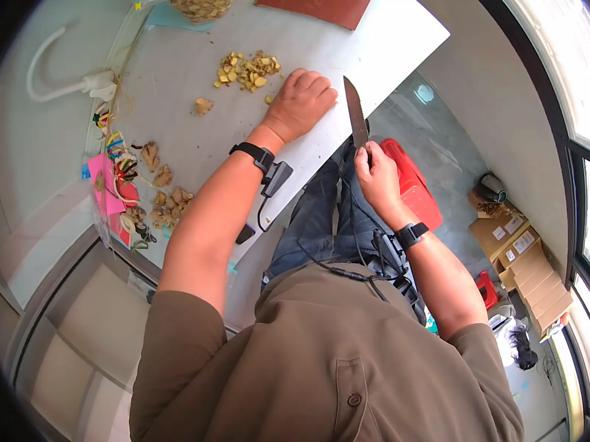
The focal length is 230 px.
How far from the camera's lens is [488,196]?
1.077 m

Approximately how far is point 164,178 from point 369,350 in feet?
1.870

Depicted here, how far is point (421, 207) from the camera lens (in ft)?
2.828

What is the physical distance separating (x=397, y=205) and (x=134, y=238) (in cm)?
95.0

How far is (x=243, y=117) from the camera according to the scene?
428 mm

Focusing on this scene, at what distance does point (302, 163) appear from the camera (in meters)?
0.469

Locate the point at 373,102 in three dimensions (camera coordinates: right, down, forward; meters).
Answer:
(0.148, -0.228, 0.373)

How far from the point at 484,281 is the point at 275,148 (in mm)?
2315

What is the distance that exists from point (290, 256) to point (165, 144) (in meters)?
0.438

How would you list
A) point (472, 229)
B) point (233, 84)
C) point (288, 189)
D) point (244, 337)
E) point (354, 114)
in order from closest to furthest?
1. point (244, 337)
2. point (354, 114)
3. point (233, 84)
4. point (288, 189)
5. point (472, 229)

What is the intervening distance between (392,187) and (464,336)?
278 mm

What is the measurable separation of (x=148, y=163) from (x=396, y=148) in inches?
45.31

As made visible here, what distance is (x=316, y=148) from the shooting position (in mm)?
444

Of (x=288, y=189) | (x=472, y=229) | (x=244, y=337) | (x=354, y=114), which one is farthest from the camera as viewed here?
(x=472, y=229)

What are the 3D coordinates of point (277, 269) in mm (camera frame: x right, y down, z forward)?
(-46, 123, 574)

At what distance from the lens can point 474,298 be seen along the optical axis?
0.857ft

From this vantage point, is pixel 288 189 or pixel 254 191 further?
pixel 288 189

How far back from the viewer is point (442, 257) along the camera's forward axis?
31.4 centimetres

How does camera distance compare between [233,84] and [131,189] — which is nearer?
[233,84]

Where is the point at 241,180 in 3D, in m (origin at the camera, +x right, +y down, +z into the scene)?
(-0.082, -0.061, 0.339)

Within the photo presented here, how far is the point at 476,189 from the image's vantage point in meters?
1.224

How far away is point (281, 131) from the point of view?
1.225ft

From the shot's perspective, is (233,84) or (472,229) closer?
(233,84)
